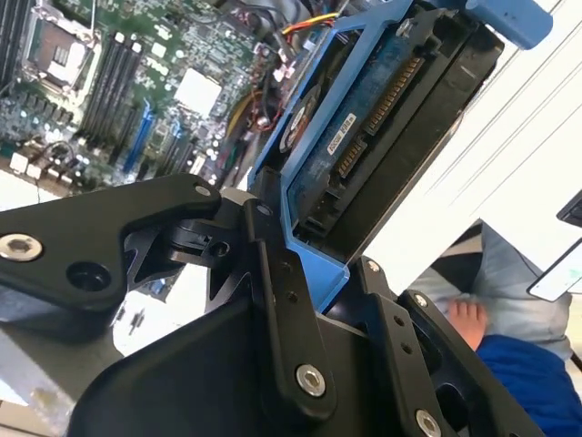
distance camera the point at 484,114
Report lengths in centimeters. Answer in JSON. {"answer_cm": 47.6}
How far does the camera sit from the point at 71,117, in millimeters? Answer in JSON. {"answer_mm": 457}
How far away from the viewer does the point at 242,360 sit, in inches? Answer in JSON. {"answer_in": 2.7}
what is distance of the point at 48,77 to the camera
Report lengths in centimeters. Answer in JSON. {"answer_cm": 43.3}
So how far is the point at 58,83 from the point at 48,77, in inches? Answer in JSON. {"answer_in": 0.5}
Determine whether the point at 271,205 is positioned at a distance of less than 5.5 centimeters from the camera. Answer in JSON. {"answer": false}
